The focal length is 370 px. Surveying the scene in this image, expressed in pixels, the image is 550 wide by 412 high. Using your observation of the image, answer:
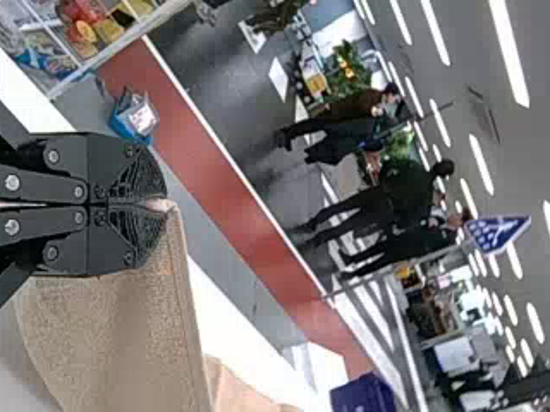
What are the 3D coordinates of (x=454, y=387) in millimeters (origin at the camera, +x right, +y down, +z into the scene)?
(3764, 3800, 7595)

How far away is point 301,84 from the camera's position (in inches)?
337.00

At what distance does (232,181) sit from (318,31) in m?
7.452

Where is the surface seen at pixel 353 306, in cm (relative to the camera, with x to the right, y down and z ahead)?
(97.5, 124.9, 459.0)

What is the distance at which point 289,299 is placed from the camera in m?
3.021

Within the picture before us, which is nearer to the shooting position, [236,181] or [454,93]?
[236,181]

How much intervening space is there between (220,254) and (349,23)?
27.688 ft

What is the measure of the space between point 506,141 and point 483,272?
4.234 meters

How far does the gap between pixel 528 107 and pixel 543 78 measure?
1.914ft

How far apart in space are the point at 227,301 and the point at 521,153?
16.363 ft

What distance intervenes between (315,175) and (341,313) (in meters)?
2.594

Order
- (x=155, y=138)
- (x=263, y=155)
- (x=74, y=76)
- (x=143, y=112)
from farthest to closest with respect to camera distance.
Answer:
(x=263, y=155)
(x=155, y=138)
(x=143, y=112)
(x=74, y=76)

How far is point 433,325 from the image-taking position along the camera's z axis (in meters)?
8.036

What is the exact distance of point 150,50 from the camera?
2.797m

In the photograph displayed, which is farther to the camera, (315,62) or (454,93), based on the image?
(315,62)

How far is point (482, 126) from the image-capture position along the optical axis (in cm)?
534.9

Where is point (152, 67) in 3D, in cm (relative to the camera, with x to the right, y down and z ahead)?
(-87.5, -99.1, 268.5)

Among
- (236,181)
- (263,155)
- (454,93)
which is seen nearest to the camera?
(236,181)

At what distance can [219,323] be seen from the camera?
61.5 centimetres

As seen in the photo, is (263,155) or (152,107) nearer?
(152,107)

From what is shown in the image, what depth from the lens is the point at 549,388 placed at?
4.258 metres

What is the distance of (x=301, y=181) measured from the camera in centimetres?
512.5

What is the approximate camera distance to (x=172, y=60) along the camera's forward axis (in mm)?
3068
